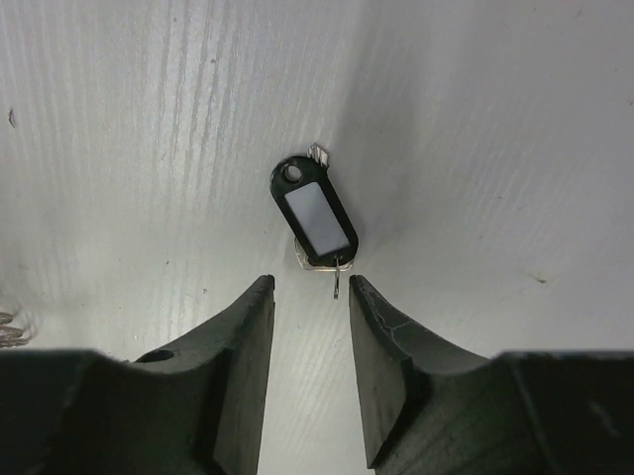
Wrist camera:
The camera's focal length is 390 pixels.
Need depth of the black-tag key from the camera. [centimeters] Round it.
The camera is 15 cm from the black-tag key.
